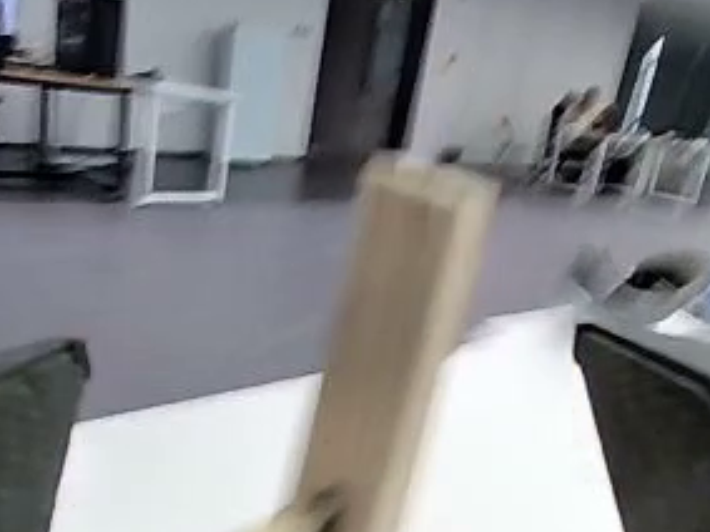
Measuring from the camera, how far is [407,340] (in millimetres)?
158

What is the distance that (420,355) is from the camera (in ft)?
0.516

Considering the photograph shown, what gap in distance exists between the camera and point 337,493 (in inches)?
6.74

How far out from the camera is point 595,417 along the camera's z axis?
95mm

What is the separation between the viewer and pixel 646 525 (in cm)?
8.2

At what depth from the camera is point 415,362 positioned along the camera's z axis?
0.158 m

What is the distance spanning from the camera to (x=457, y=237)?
15.0cm
